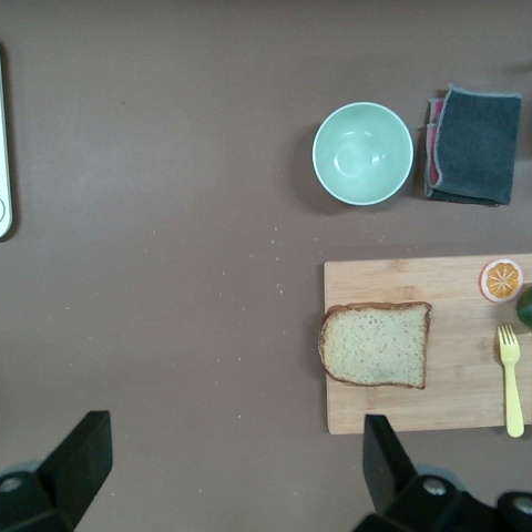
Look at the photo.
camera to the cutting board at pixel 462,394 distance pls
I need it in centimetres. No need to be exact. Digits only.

58

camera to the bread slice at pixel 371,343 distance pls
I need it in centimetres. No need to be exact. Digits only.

56

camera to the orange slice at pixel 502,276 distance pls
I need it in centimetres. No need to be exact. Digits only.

56

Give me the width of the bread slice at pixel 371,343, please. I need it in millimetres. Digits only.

139

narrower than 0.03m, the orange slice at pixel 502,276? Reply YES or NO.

NO.

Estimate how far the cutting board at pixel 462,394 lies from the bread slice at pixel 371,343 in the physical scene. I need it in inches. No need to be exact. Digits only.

6

